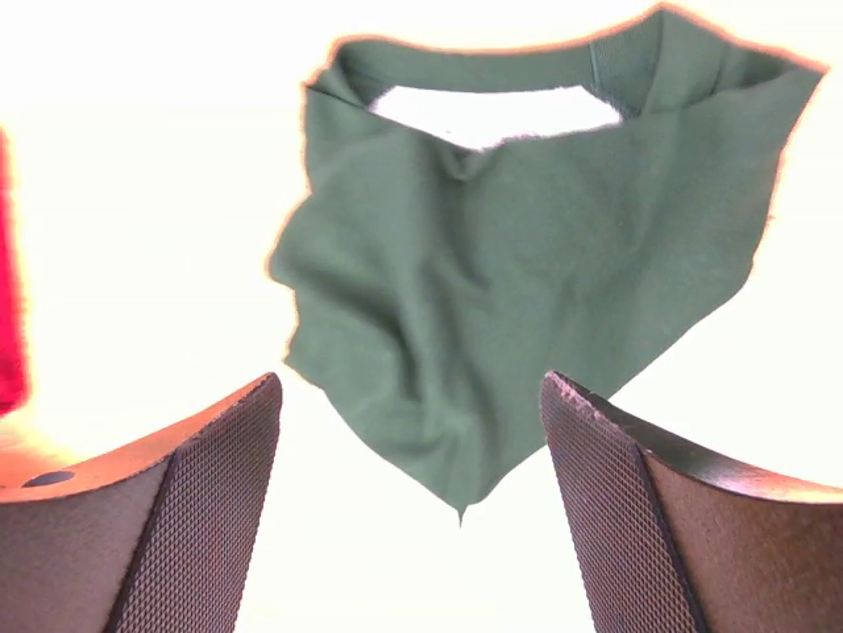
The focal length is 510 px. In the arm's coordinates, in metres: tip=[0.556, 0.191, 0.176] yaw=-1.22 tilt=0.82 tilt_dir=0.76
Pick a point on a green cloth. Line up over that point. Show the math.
Green cloth: pixel (455, 273)
Going straight down, the gripper lands at: (520, 318)
Error right in the image ≈ -0.038 m
Error up in the image ≈ 0.025 m
Image right, in the arm's axes = (cos(yaw), sin(yaw)) = (cos(-1.22), sin(-1.22)) = (0.344, -0.939)
Image up, in the arm's axes = (-sin(yaw), cos(yaw)) = (0.939, 0.344)
Move = error right × image right + error up × image up = -0.038 × (0.344, -0.939) + 0.025 × (0.939, 0.344) = (0.010, 0.044) m
Goal = tip + move = (0.556, 0.191) + (0.010, 0.044) = (0.566, 0.235) m
Length of the move = √(0.010² + 0.044²) = 0.045 m
Lined up to begin with (within 0.02 m)? 0.045 ≥ 0.02, so no
